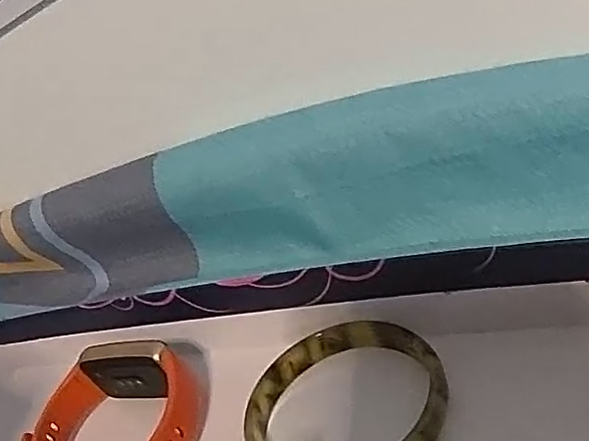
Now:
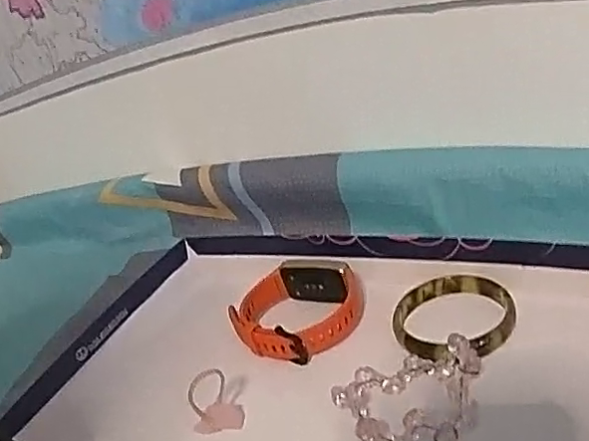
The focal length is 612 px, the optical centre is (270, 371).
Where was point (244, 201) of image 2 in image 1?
[61, 247]
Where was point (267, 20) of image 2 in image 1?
[16, 1]
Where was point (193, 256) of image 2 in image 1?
out of view
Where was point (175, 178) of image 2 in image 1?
out of view
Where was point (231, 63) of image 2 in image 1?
out of view
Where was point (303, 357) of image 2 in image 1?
out of view
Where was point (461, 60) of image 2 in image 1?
out of view
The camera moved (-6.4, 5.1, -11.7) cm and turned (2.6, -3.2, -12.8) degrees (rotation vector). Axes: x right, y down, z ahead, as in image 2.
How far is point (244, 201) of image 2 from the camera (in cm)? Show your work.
Match in image 1: (61, 247)
Lens distortion: too large to triangulate
Depth by eye ~ 45.3 cm
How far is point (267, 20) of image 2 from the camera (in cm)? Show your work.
Match in image 1: (16, 1)
Lens distortion: too large to triangulate
Depth by eye ~ 36.2 cm
